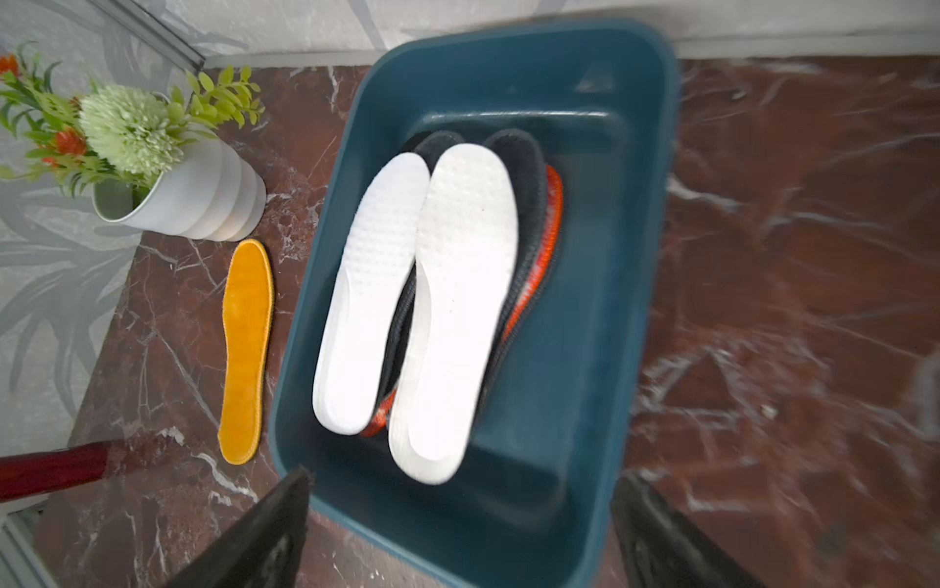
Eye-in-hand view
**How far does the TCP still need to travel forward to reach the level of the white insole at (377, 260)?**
20.2 cm

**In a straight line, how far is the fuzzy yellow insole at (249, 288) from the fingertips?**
39.2 cm

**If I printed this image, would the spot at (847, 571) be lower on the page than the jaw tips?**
yes

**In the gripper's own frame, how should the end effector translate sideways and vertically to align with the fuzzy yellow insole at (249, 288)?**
25.1 cm left and 8.0 cm down

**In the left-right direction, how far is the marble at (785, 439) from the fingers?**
20.6 cm right

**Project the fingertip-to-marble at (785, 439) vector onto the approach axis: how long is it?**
8.9 cm

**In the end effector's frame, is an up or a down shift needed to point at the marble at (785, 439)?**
down

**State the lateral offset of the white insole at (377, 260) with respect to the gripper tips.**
7.2 cm left

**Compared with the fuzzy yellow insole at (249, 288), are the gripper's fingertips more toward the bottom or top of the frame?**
bottom

